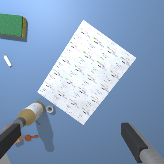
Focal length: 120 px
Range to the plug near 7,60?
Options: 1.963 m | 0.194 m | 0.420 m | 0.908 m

0.420 m

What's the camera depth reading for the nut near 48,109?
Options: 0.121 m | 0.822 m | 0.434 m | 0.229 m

0.434 m

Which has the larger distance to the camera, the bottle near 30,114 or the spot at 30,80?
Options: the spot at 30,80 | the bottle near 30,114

the spot at 30,80

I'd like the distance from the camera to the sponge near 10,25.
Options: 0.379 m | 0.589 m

0.379 m

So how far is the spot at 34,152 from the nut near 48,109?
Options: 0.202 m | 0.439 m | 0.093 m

0.202 m

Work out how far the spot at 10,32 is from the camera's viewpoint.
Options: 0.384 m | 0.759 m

0.384 m

